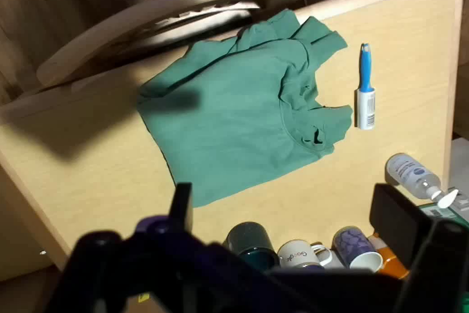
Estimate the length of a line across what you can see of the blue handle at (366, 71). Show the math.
True size ≈ 8.7 cm
Opposite edges: (366, 43), (366, 92)
Apparent size = 92 − 43 = 49 px
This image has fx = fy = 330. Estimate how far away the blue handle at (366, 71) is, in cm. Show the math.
Depth = focal length × true size ÷ apparent size = 330 × 8.7 ÷ 49 = 58.6 cm
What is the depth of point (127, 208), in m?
0.694
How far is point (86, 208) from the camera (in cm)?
68.2
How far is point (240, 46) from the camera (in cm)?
53.8
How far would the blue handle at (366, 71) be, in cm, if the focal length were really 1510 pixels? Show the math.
Depth = focal length × true size ÷ apparent size = 1510 × 8.7 ÷ 49 = 268.1 cm
